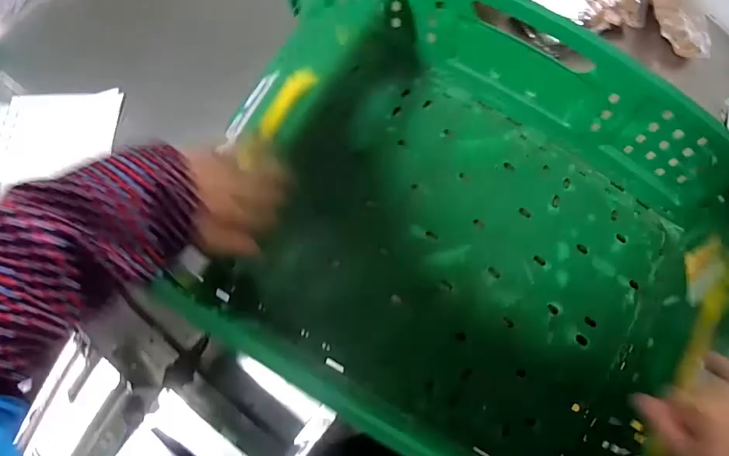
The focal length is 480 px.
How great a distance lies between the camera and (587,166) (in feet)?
1.91

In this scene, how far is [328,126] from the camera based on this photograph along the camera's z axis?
0.61 meters

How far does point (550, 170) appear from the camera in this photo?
58.2 centimetres

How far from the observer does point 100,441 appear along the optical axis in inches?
17.32

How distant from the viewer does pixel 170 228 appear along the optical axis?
1.090ft

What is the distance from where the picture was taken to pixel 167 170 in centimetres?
32.1

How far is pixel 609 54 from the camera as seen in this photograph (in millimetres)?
385

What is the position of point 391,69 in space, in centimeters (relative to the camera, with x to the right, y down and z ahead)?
(3.8, -21.1, 61.3)

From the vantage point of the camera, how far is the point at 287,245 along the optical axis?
0.57m

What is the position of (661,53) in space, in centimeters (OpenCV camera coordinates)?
(48.4, -30.1, 63.5)

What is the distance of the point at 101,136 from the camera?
647mm
